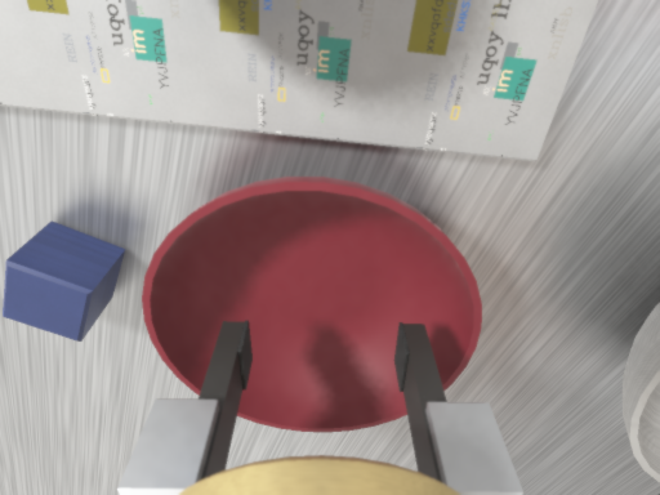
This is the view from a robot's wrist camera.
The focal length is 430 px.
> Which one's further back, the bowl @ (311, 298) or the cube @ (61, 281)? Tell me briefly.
The bowl, I'd say.
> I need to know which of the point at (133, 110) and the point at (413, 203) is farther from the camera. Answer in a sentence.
The point at (413, 203) is deeper.
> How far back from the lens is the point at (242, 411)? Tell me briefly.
About 19.9 cm from the camera.
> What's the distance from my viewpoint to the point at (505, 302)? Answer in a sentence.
It's 20.3 cm away.
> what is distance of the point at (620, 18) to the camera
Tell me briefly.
Maybe 13.6 cm.
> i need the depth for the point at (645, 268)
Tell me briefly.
Estimated at 19.0 cm.
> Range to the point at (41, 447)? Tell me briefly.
28.9 cm, roughly.
